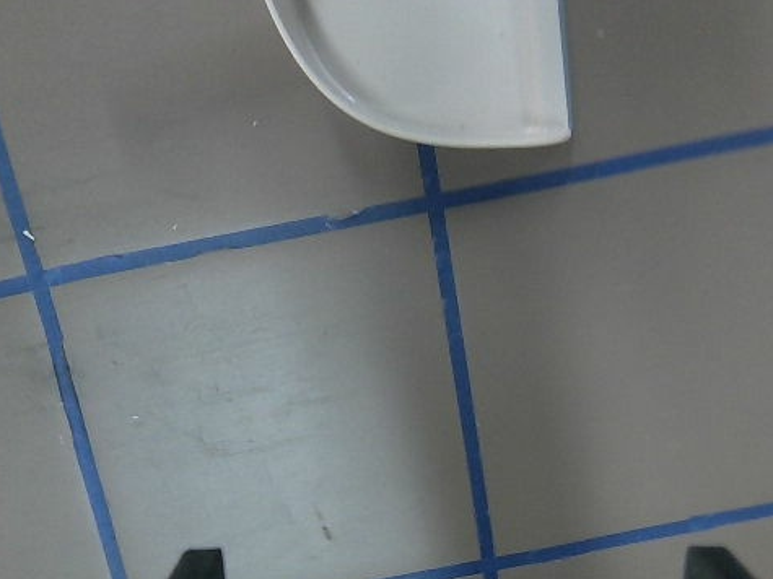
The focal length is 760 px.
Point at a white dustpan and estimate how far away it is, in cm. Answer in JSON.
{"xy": [441, 70], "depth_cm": 43.2}
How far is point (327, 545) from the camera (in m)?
0.50
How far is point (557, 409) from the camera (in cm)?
48.5
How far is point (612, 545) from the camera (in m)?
0.51
